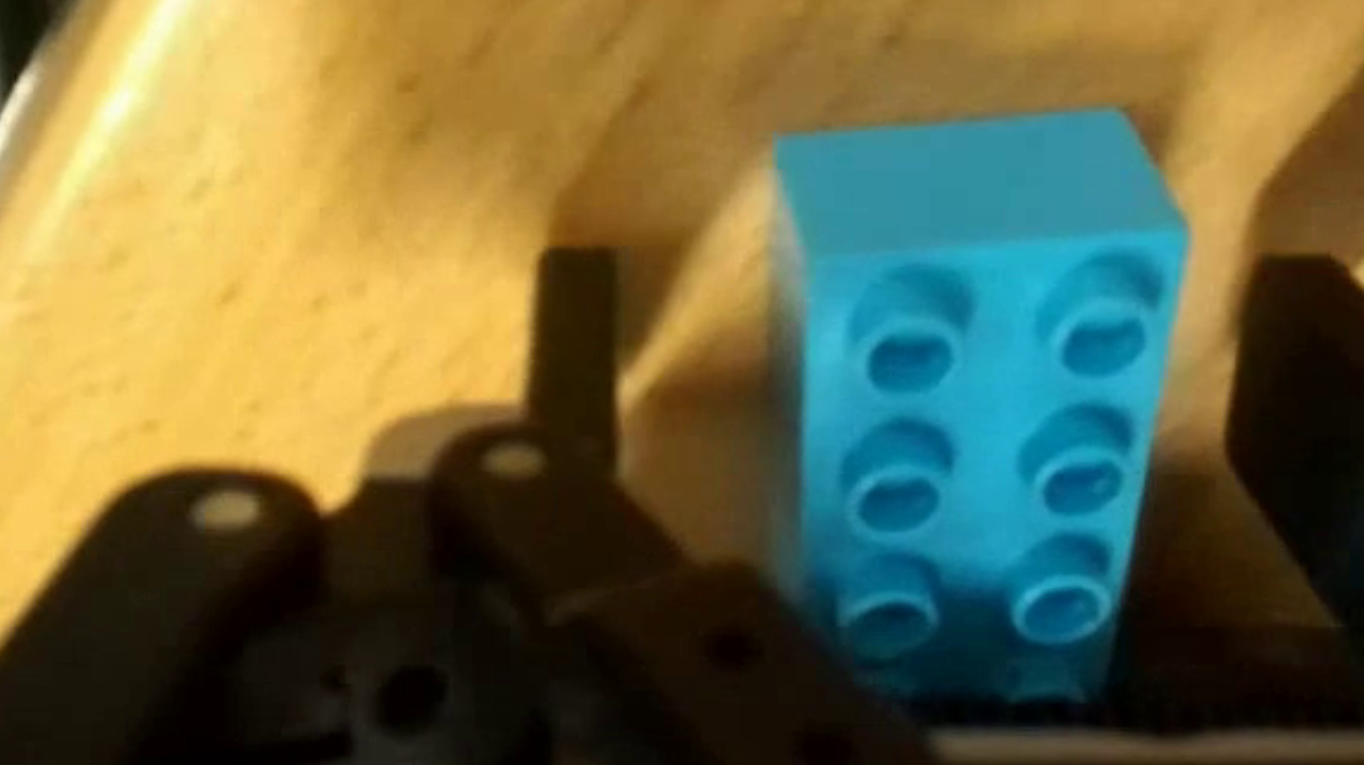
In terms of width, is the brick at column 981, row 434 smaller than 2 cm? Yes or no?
No
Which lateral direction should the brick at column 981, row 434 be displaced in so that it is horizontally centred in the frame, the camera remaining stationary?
Left
